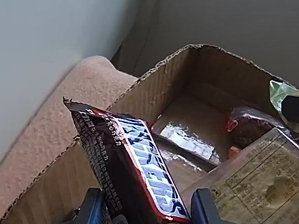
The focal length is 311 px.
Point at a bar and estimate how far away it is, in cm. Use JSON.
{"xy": [135, 175], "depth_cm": 11.2}
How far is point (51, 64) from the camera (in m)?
0.282
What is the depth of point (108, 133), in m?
0.120
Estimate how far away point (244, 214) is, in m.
0.152
